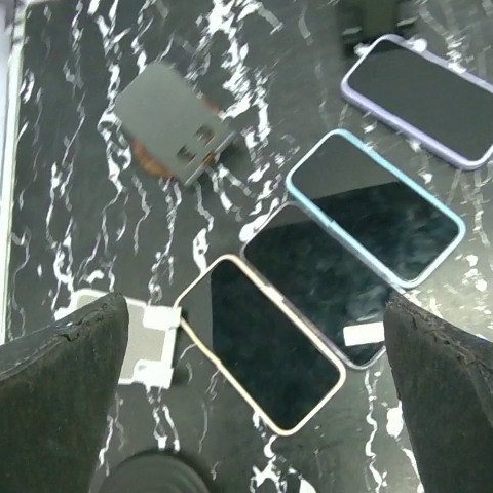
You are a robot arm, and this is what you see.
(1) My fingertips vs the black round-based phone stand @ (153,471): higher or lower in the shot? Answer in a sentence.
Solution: The fingertips are higher in the shot.
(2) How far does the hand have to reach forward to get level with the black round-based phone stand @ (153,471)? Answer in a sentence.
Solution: Ignoring sideways offset, the black round-based phone stand @ (153,471) is ahead of the fingertips along the gripper's pointing direction by 1.2 centimeters.
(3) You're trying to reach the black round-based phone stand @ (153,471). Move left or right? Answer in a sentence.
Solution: From the hand's current position, the black round-based phone stand @ (153,471) is to the left.
